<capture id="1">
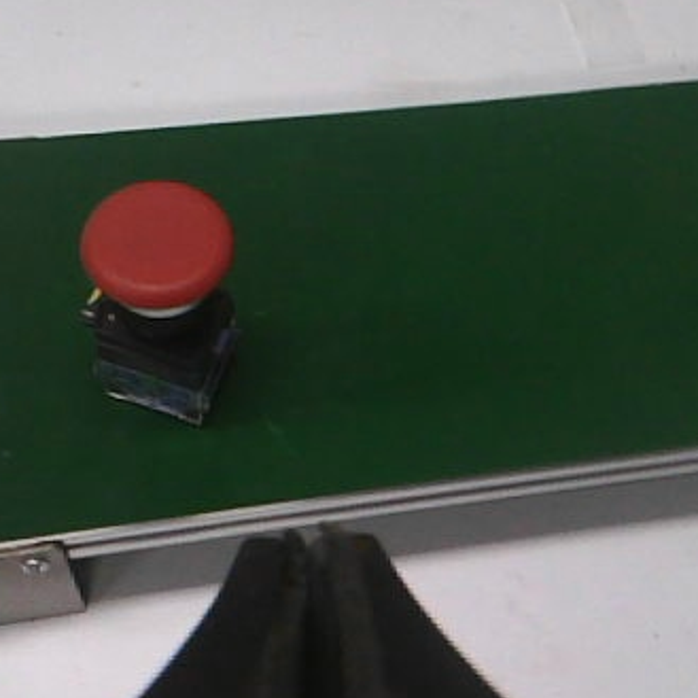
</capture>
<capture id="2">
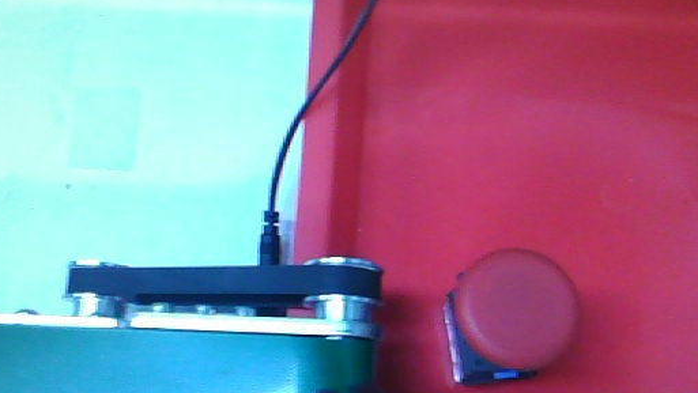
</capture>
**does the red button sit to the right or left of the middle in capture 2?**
right

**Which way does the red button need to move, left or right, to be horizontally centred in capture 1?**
right

